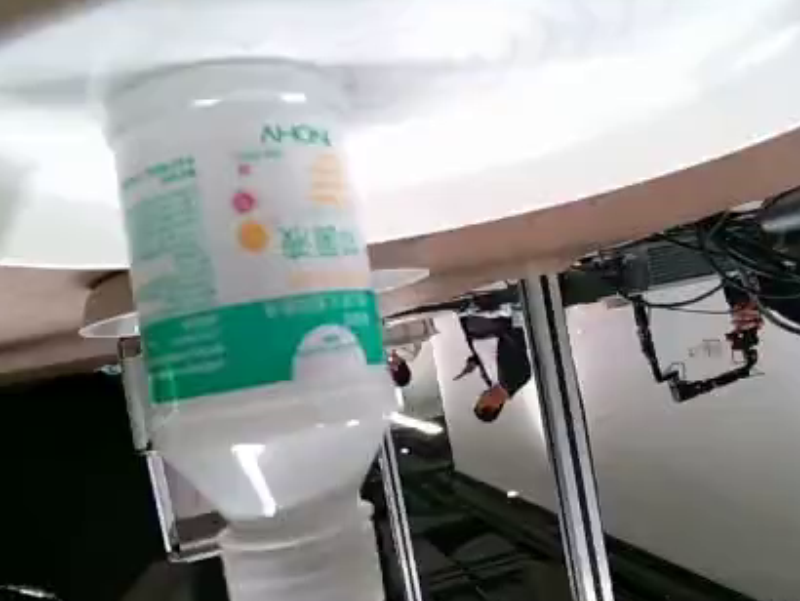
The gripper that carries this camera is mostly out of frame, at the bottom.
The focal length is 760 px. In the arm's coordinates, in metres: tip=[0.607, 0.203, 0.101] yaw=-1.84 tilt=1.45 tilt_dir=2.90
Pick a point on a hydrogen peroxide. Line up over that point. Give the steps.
Hydrogen peroxide: at (252, 356)
Spot straight below the gripper: (361, 589)
Offset right in the picture ≈ -0.006 m
Offset up in the picture ≈ 0.026 m
Picture right, in the arm's axes = (cos(yaw), sin(yaw)) = (cos(-1.84), sin(-1.84)) = (-0.266, -0.964)
Picture up, in the arm's axes = (-sin(yaw), cos(yaw)) = (0.964, -0.266)
Move = offset right * picture right + offset up * picture up = -0.006 * (-0.266, -0.964) + 0.026 * (0.964, -0.266) = (0.027, -0.001) m
Goal = tip + move = (0.607, 0.203) + (0.027, -0.001) = (0.634, 0.202) m
Length of the move = sqrt(0.027^2 + (-0.001)^2) = 0.027 m
Lined up before the move (within 0.02 m)? 0.027 >= 0.02, so no
